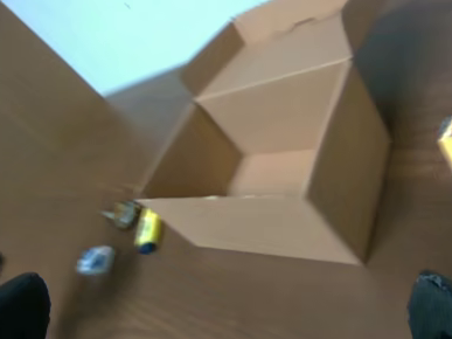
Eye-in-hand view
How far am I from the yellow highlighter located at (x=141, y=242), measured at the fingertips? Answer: 373mm
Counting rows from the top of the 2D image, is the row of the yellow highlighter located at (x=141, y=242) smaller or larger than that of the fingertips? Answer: smaller
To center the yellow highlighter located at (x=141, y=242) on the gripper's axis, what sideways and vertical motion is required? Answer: left by 99mm, then down by 200mm
